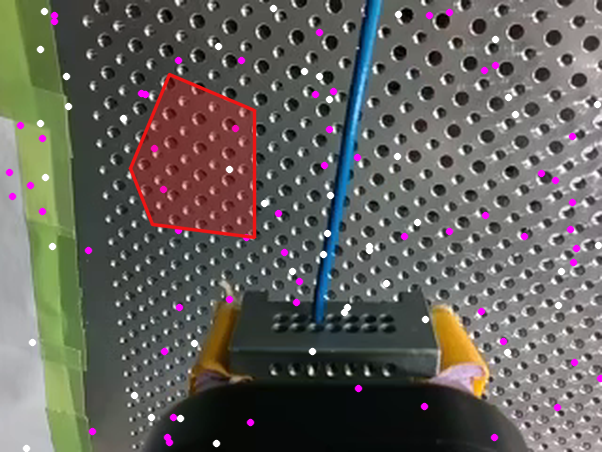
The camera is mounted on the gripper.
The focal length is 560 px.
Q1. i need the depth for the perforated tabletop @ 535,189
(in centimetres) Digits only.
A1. 34.8

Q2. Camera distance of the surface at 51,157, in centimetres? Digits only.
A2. 41.3

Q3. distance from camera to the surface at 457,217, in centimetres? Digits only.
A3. 36.8

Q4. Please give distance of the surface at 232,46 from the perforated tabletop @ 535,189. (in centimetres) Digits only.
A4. 20.5

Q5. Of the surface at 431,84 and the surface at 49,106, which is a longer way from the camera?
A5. surface at 49,106

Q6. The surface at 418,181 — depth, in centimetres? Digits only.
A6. 36.2

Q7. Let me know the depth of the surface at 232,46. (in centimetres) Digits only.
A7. 34.5

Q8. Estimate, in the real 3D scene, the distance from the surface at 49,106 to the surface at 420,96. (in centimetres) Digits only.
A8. 24.6

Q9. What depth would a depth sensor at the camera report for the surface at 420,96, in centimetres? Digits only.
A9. 33.5

